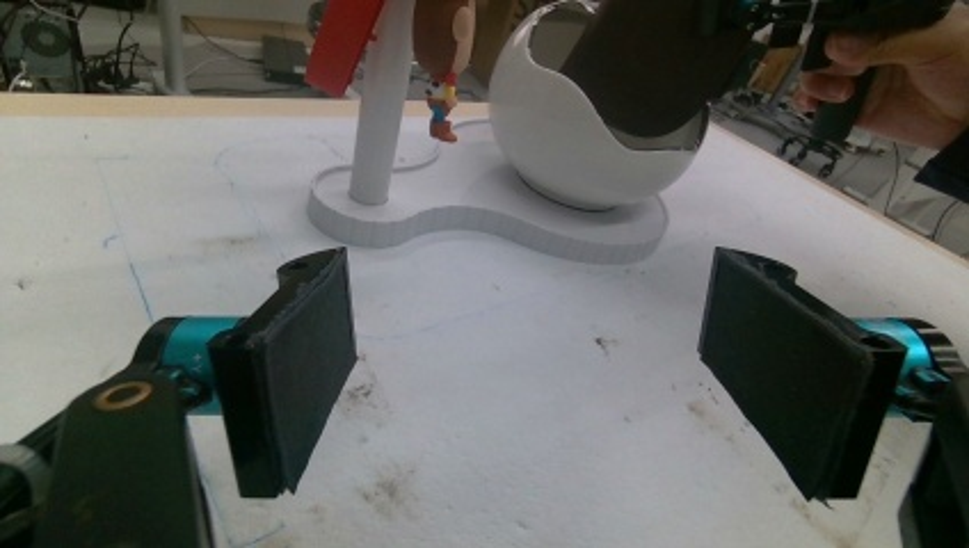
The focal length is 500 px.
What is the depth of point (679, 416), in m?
0.22
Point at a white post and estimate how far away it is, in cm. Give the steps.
Location: (391, 51)
Endpoints: (362, 98), (403, 104)
Size in pixels = √((403 − 362)² + (104 − 98)²) = 41 px
Real size ≈ 1.9 cm
Distance from the camera = focal length × real size / size in pixels = 500 × 1.9 / 41 = 23.2 cm
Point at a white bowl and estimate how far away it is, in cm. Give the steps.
Location: (593, 165)
Endpoints: (506, 47), (662, 188)
Size in pixels = √((662 − 506)² + (188 − 47)²) = 210 px
Real size ≈ 12.2 cm
Distance from the camera = focal length × real size / size in pixels = 500 × 12.2 / 210 = 29.0 cm
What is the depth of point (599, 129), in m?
0.26
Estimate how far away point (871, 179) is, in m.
3.23
